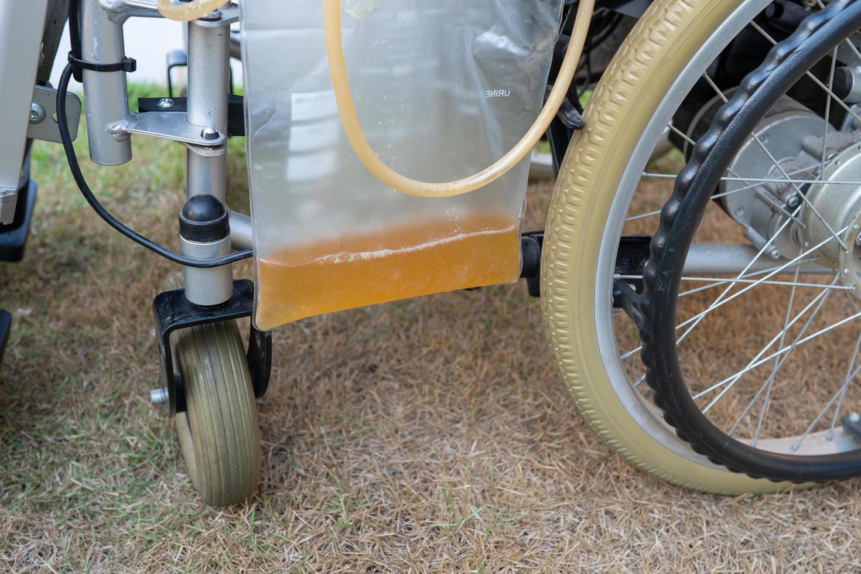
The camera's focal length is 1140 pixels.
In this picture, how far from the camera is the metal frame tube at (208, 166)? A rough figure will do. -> It's roughly 90 centimeters from the lens.
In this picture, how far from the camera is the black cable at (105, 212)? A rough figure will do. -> It's roughly 91 centimeters from the lens.
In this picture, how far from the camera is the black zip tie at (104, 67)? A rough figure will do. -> It's roughly 86 centimeters from the lens.
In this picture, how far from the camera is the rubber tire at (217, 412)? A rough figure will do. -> It's roughly 98 centimeters from the lens.
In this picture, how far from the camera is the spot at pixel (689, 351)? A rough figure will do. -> It's roughly 129 centimeters from the lens.
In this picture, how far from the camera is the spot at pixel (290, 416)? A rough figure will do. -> It's roughly 117 centimeters from the lens.
